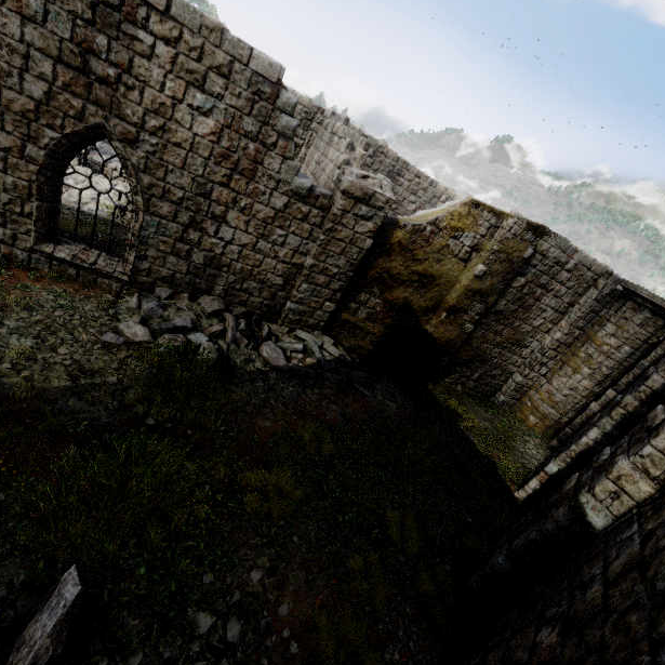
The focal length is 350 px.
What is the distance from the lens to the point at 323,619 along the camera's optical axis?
4.58 m

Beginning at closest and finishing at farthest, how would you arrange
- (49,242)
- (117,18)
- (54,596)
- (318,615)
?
(54,596) < (318,615) < (117,18) < (49,242)

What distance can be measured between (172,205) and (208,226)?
35.0 inches

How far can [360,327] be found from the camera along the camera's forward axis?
11.1 m

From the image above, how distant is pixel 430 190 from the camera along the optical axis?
18.9 m

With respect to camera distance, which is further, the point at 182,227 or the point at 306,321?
the point at 306,321

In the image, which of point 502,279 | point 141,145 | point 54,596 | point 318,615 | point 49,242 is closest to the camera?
point 54,596

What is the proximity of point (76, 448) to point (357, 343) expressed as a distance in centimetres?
789

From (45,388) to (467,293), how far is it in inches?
413

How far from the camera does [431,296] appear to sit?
1092cm

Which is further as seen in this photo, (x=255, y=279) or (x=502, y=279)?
(x=502, y=279)

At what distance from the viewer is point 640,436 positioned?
4.77 metres

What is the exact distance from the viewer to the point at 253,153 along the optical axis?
7.88 m

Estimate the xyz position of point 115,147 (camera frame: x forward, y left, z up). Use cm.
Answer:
(744, 468, 399)

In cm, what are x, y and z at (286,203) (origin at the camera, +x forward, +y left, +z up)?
(860, 116, 321)

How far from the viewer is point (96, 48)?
6.53m

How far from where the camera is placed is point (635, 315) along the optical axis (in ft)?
37.5

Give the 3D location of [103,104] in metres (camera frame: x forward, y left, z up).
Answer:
(6.99, 4.64, 4.62)

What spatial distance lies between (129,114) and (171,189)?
5.12 feet

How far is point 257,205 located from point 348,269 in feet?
9.45

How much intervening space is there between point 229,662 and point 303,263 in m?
7.99

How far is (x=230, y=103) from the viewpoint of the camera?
24.0 ft

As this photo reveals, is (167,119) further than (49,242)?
No
